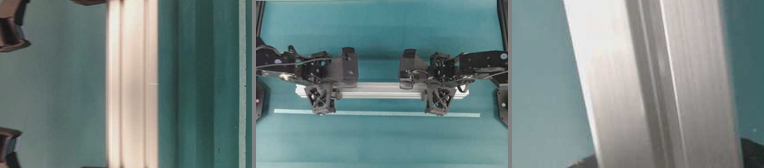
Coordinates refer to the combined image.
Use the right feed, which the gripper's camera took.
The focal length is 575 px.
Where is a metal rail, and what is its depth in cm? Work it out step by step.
Pixel: (654, 118)
Endpoints: (589, 120), (733, 99)
Span in the image = sqrt((733 - 589)**2 + (120 - 99)**2) = 146 px
Physical span ~ 3.0 cm
Depth = focal length * physical span / span in the image = 575 * 3.0 / 146 = 11.8 cm
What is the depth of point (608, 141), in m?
0.119
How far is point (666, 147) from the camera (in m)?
0.121
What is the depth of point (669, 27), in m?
0.115
